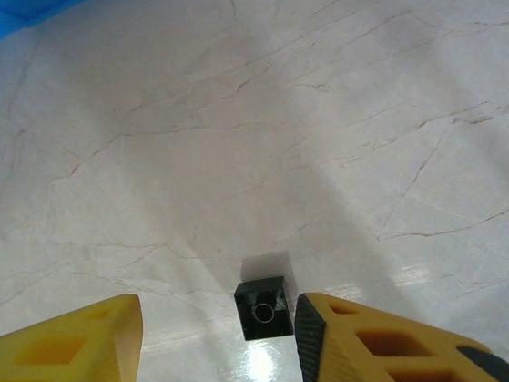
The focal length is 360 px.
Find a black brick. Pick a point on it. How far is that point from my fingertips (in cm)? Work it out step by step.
Where the fingertips would meet: at (219, 313), depth ≈ 9.3 cm
Black brick: at (263, 308), depth ≈ 22.5 cm
Forward = object depth − fingertip depth = 22.5 − 9.3 = 13.2 cm
Right of the fingertips ≈ 3.0 cm
Down from the fingertips ≈ 4.7 cm
Total distance = √(forward² + right² + down²) = √(13.2² + 3.0² + 4.7²) = 14.3 cm
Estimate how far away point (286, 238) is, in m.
0.239
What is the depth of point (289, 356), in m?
0.245
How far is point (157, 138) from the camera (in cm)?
25.3
